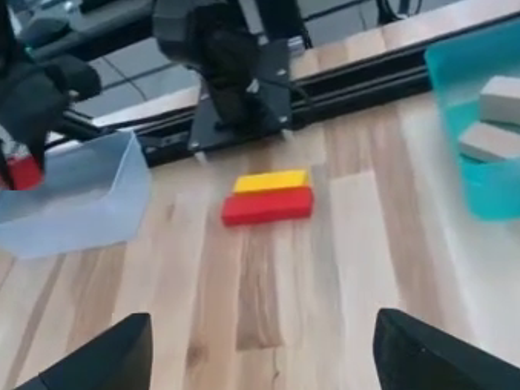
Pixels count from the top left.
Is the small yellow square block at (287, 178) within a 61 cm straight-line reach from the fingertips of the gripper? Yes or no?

yes

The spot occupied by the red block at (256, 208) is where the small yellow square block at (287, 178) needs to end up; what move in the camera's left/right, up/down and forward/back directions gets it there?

3.2 cm left, 3.1 cm down, 1.4 cm back

